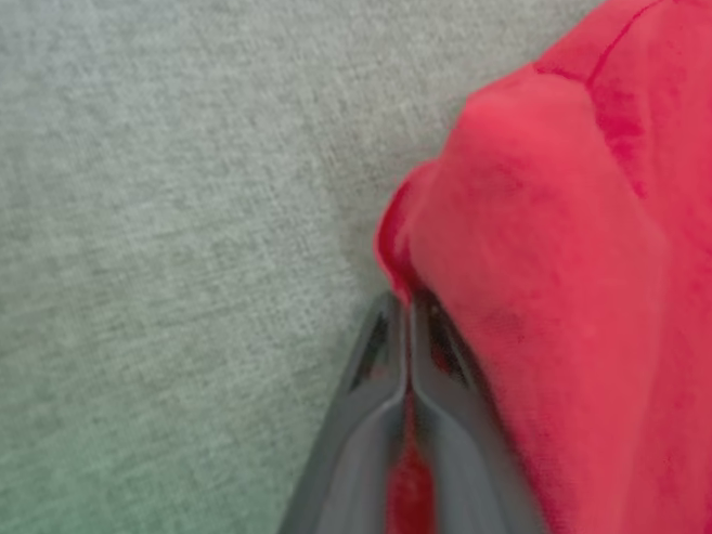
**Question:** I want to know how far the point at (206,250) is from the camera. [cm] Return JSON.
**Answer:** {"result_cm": 9.2}

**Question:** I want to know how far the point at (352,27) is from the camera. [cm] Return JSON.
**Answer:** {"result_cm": 10.9}

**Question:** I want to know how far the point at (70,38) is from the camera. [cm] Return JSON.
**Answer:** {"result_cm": 9.1}

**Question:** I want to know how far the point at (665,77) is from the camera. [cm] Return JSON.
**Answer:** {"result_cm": 11.9}

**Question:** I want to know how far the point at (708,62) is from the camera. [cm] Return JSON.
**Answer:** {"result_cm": 12.7}

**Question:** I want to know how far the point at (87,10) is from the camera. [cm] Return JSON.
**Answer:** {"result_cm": 9.3}

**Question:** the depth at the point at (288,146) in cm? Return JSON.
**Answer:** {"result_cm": 10.0}

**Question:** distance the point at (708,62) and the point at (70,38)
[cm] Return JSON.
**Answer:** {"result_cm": 14.3}

